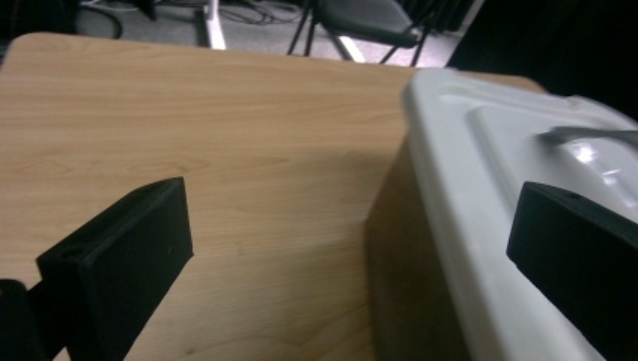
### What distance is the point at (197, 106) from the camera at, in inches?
The point at (197, 106) sits about 13.0 in away.

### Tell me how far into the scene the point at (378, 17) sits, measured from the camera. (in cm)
The camera is 110.2 cm from the point at (378, 17).

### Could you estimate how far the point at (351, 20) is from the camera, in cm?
103.7 cm.

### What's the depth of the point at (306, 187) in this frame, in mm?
Somewhere near 296 mm.

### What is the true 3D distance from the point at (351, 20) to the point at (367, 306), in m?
It's about 1.005 m.

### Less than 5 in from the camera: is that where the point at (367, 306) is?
No

